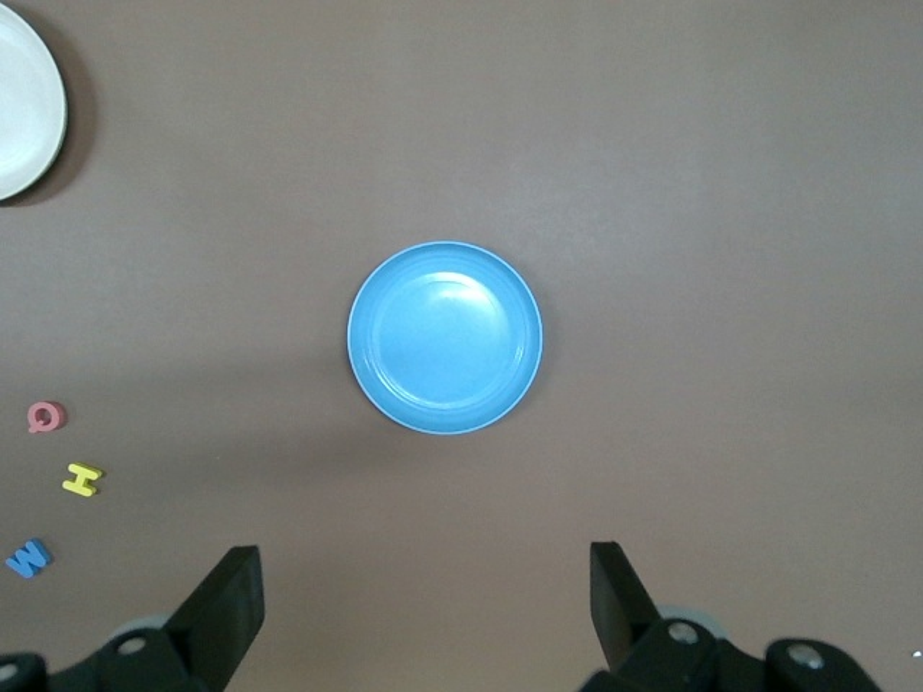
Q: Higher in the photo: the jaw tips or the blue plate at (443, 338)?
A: In the photo, the blue plate at (443, 338) appears higher than the jaw tips.
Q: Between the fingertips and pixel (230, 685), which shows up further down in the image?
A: Pixel (230, 685) is further down in the image.
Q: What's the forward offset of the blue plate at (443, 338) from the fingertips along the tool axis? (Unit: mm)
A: Looks like 427 mm.
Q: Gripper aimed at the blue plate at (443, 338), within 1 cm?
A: No.
